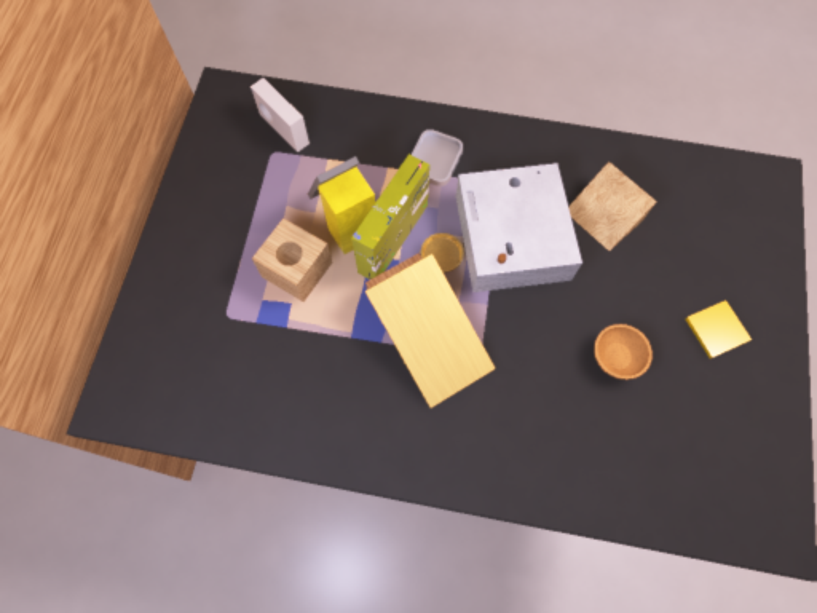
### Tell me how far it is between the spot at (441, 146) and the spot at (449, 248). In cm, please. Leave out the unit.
21.4

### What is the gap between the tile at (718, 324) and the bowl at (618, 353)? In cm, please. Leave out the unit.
9.8

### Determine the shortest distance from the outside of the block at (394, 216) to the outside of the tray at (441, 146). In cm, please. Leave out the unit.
4.2

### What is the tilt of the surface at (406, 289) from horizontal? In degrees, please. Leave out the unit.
21

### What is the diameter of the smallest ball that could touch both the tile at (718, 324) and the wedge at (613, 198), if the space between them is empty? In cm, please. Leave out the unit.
17.3

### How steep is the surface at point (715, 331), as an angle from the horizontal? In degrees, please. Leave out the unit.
0

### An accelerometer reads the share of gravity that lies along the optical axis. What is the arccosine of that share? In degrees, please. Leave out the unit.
21

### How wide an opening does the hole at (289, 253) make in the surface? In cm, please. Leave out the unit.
4.4

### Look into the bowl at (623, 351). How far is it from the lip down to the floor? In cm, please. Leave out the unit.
2.9

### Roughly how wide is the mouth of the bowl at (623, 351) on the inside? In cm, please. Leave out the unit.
8.3

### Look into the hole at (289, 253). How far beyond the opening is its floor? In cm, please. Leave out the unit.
3.6

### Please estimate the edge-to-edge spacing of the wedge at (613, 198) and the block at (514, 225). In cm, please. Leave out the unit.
1.9

